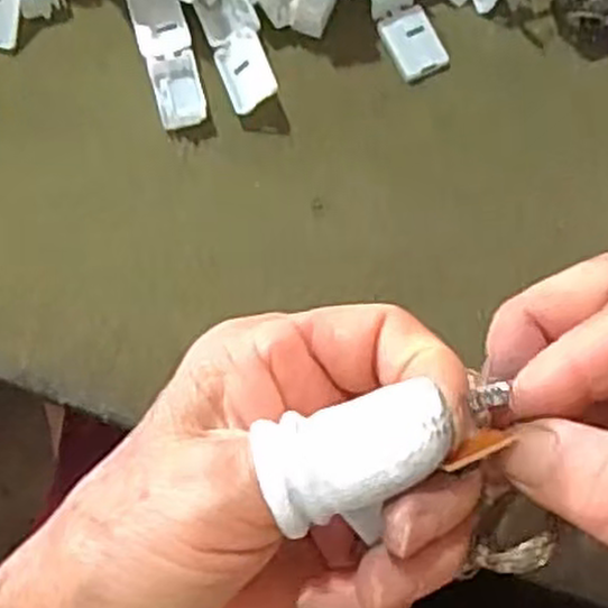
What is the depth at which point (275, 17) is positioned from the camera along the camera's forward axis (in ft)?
1.081

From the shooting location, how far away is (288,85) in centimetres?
33.1

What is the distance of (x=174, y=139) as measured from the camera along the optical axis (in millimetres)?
323

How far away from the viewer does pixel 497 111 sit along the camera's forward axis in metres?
0.337

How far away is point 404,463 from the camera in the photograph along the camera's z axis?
0.186 m

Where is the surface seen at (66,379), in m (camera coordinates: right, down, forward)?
(-0.083, 0.026, 0.298)

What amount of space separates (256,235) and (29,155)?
3.60 inches

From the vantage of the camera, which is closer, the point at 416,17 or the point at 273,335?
the point at 273,335

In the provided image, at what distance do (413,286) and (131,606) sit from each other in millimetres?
160

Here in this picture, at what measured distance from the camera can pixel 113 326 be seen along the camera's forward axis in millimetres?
305

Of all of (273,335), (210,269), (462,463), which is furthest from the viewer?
(210,269)

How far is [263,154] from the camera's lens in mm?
325

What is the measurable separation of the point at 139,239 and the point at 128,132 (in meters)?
0.044

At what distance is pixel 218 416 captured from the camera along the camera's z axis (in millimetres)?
210

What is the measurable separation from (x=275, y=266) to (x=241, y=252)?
0.013 m

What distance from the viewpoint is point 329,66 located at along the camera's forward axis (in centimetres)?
33.5

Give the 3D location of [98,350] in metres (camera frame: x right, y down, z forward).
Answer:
(-0.073, 0.016, 0.301)

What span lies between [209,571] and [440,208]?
178mm

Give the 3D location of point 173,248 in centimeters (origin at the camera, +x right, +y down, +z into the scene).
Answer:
(-4.8, -2.1, 31.5)

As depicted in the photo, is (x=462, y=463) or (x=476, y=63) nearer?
(x=462, y=463)

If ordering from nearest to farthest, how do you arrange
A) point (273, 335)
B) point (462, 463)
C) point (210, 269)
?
point (462, 463) → point (273, 335) → point (210, 269)

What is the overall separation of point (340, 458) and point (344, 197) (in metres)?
0.152

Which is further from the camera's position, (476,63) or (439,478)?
(476,63)
